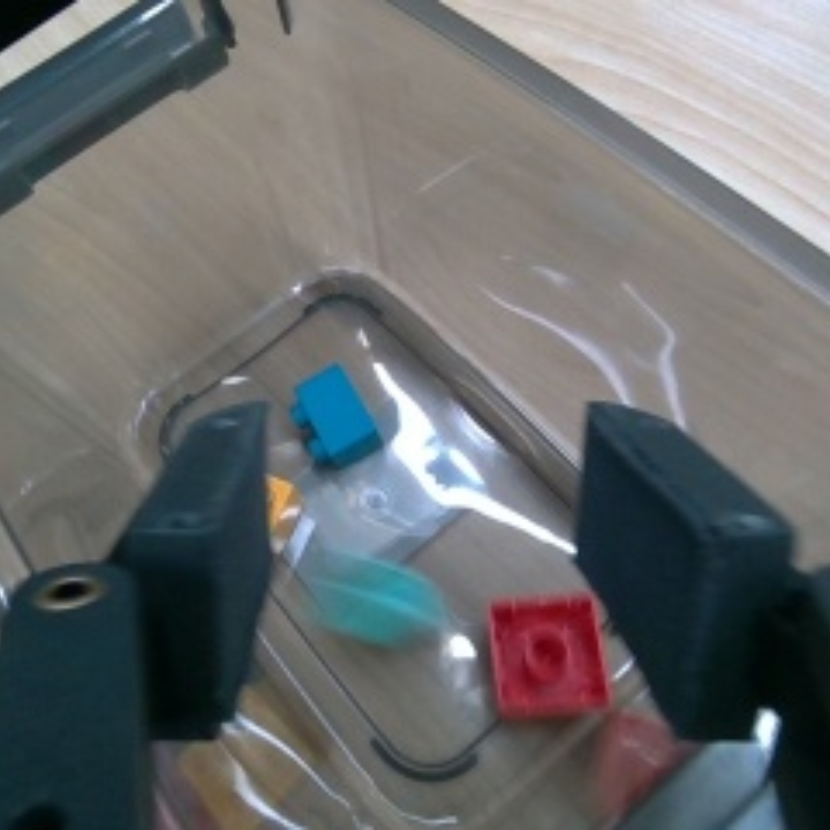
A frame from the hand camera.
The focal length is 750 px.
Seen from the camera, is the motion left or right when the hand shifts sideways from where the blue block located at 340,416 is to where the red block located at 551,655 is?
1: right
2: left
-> 1: right
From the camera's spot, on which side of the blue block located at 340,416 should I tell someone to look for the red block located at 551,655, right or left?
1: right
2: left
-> 1: right
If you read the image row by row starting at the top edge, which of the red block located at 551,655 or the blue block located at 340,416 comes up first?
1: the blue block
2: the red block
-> 1: the blue block
